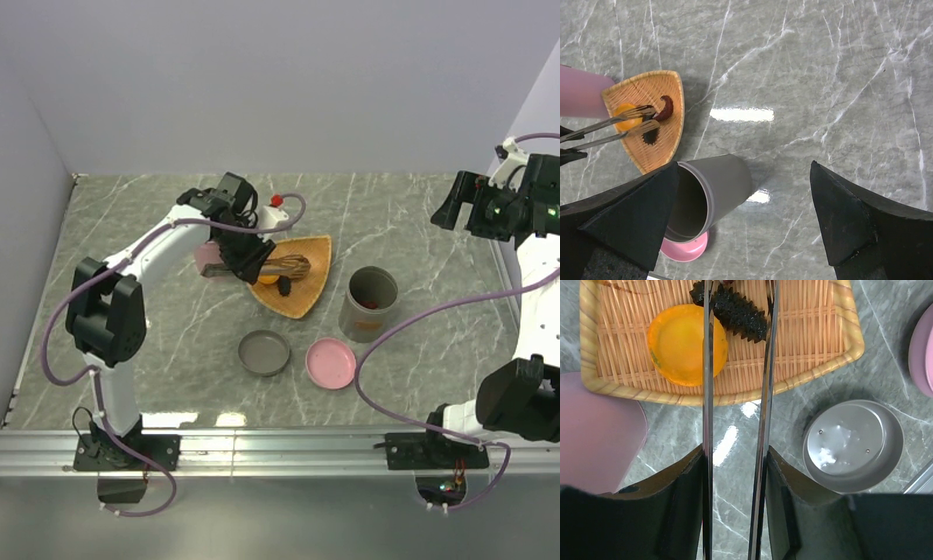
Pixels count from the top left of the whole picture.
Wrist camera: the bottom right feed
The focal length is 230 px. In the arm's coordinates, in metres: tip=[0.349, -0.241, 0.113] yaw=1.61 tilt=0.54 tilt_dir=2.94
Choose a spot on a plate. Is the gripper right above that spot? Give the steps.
Plate: at (840, 350)
Where the gripper would land: (727, 404)
Offset right in the image ≈ 0.098 m
Offset up in the image ≈ 0.057 m
Image right, in the arm's axes = (cos(yaw), sin(yaw)) = (cos(1.61), sin(1.61)) = (-0.039, 0.999)
Image up, in the arm's axes = (-sin(yaw), cos(yaw)) = (-0.999, -0.039)
Move = offset right × image right + offset up × image up = 0.098 × (-0.039, 0.999) + 0.057 × (-0.999, -0.039) = (-0.061, 0.096) m
Target = tip + move = (0.349, -0.241) + (-0.061, 0.096) = (0.288, -0.145) m
Distance to move = √((-0.061)² + 0.096²) = 0.114 m
Lined up (within 0.02 m)? 0.114 ≥ 0.02, so no
